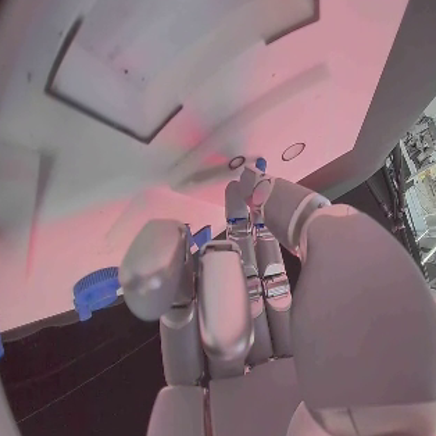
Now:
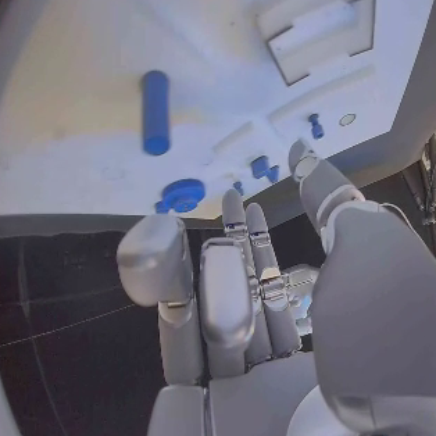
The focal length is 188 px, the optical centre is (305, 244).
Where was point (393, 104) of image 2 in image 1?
[358, 118]
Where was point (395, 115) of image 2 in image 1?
[359, 131]
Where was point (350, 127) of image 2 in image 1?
[299, 158]
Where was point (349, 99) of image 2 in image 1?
[293, 123]
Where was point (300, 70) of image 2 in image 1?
[165, 105]
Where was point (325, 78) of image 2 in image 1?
[243, 100]
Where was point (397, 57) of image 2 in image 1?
[367, 48]
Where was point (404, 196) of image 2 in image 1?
[370, 206]
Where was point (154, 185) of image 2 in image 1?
[62, 287]
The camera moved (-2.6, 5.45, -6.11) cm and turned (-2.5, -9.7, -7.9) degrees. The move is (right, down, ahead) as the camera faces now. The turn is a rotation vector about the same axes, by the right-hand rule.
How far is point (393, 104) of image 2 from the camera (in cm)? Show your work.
Match in image 1: (358, 118)
Lens distortion: too large to triangulate
Depth by eye ≈ 21.3 cm
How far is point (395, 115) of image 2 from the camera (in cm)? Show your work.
Match in image 1: (359, 131)
Lens distortion: too large to triangulate
Depth by eye ≈ 24.3 cm
